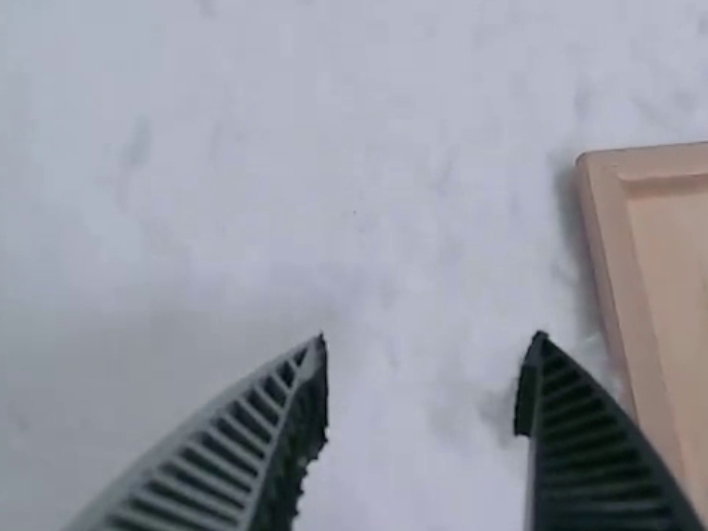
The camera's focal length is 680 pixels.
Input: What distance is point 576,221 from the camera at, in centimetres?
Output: about 17.3 cm
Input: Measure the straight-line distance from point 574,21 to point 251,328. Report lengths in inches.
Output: about 4.7 in
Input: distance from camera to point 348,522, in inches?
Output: about 6.3 in
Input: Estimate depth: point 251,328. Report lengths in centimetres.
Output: about 16.6 cm
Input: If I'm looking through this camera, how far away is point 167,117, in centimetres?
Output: about 17.6 cm
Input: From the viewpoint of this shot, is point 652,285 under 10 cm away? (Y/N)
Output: N
